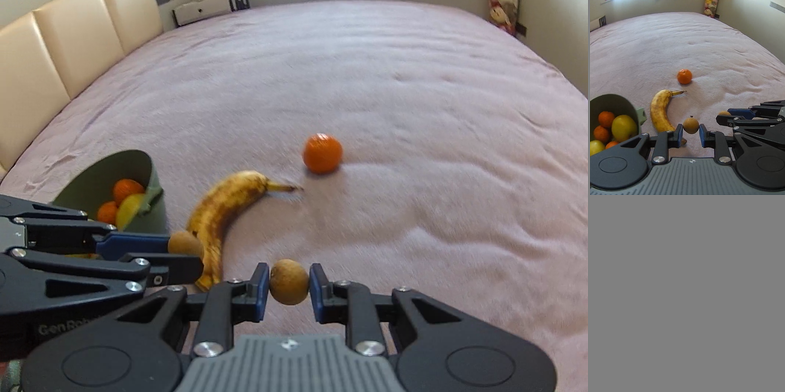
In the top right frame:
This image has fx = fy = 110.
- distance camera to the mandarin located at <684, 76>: 33.0 centimeters
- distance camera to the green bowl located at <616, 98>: 21.4 centimeters
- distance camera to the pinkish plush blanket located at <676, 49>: 48.0 centimeters
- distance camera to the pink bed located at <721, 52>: 50.1 centimeters
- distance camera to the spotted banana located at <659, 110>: 24.6 centimeters
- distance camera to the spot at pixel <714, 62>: 43.4 centimeters
